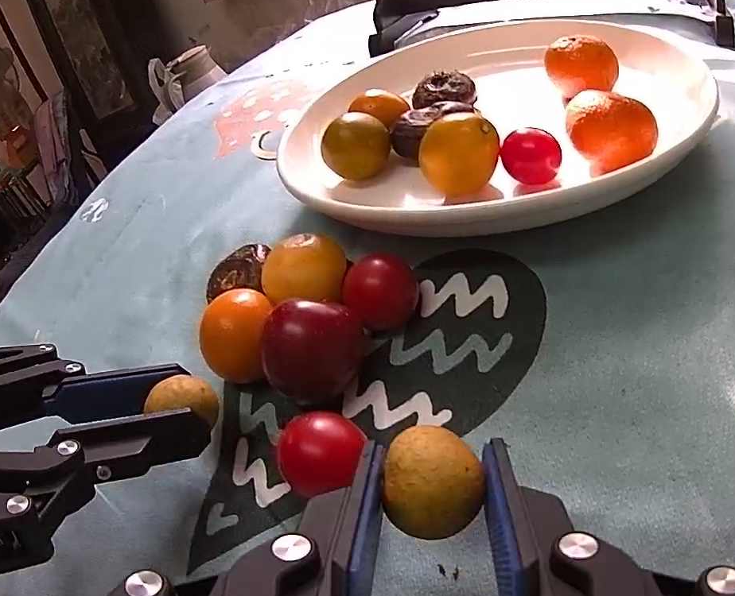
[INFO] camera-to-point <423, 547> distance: 13.2 cm
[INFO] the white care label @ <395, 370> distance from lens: not found
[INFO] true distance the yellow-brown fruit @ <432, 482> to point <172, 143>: 45.7 cm
